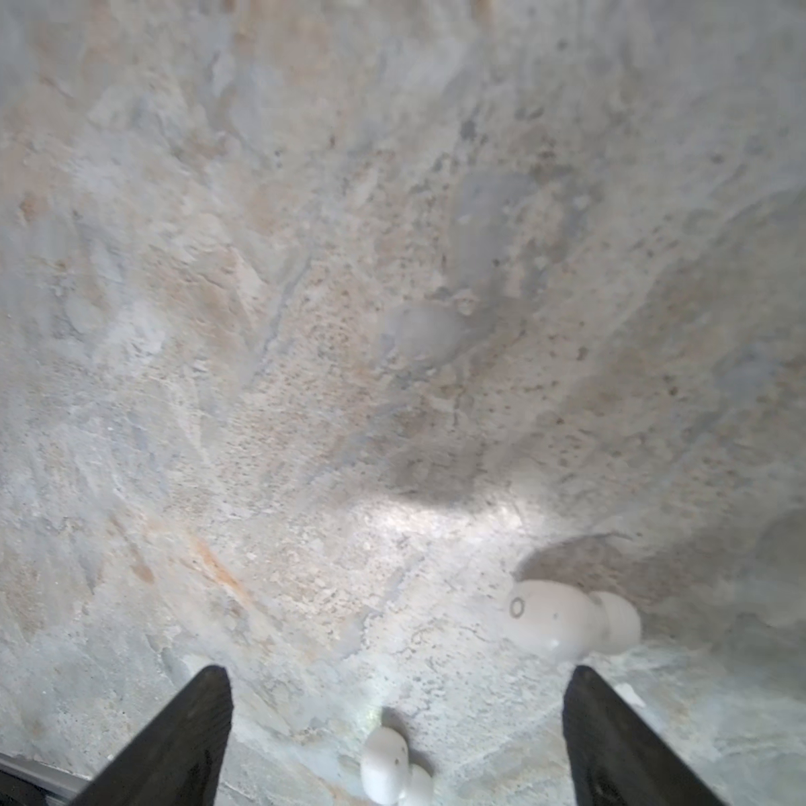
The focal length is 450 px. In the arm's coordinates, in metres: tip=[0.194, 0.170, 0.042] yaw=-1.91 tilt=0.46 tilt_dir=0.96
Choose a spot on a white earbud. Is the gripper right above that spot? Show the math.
White earbud: pixel (561, 622)
Spot straight below the gripper: (436, 592)
Error right in the image ≈ 0.032 m
Error up in the image ≈ 0.009 m (measured parallel to the ground, though from here the point appears below the landing spot)
Image right, in the arm's axes = (cos(yaw), sin(yaw)) = (cos(-1.91), sin(-1.91)) = (-0.333, -0.943)
Image up, in the arm's axes = (-sin(yaw), cos(yaw)) = (0.943, -0.333)
Move = error right × image right + error up × image up = 0.032 × (-0.333, -0.943) + 0.009 × (0.943, -0.333) = (-0.002, -0.033) m
Goal = tip + move = (0.194, 0.170) + (-0.002, -0.033) = (0.192, 0.137) m
Length of the move = √((-0.002)² + (-0.033)²) = 0.033 m
Lined up (within 0.02 m)? 0.033 ≥ 0.02, so no
